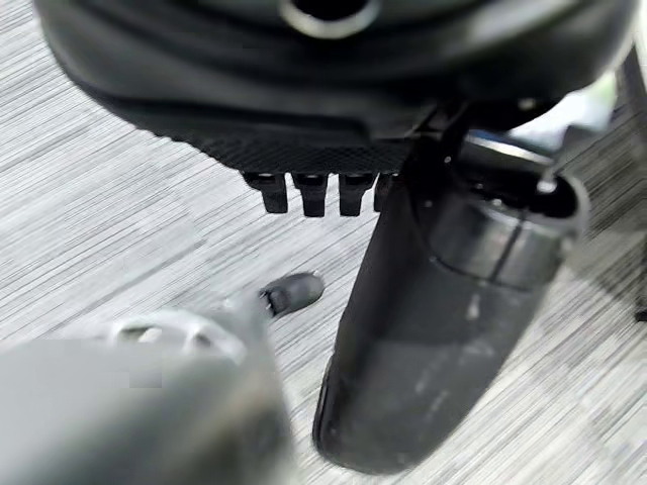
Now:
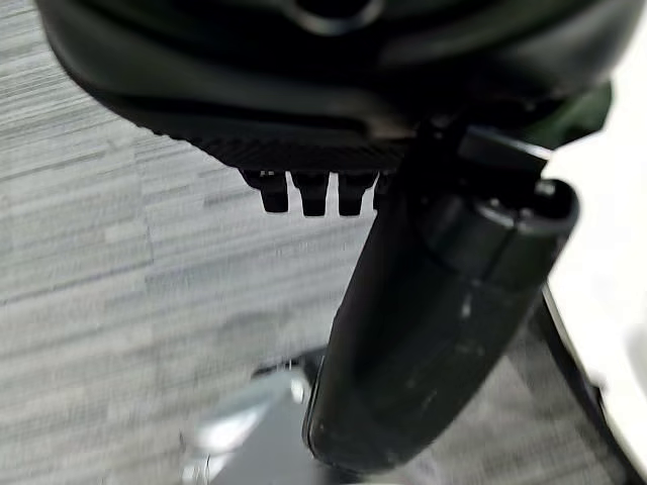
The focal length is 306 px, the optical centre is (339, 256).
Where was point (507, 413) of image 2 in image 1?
[564, 278]
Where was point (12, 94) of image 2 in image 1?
out of view
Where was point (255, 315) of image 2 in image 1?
[344, 260]
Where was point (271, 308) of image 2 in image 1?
[356, 250]
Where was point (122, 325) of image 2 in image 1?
[221, 306]
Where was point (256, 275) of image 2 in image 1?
[331, 223]
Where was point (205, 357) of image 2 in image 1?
[313, 309]
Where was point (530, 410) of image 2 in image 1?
[578, 270]
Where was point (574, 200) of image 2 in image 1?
on the gripper
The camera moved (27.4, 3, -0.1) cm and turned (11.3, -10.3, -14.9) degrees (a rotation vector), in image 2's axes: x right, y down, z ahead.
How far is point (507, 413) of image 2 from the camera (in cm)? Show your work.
Match in image 1: (564, 278)
Lens distortion: small
Corrected for the turn = (564, 278) rotated by (-11.3, 10.3, 14.9) degrees = (654, 430)
Parallax in x = 654 - 507 = 147 px
Pixels from centre = 654 - 339 = 315 px
Depth = (focal length * move right - pixels from centre * move ahead) / parallax = (306 * 27.4 - 315 * (-0.1)) / 147 = (8384.4 - (-31.5)) / 147 = 8415.9 / 147 = 57.3 cm
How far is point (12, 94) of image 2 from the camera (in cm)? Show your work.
Match in image 1: out of view, so can't triangulate
Depth by eye: about 76.1 cm
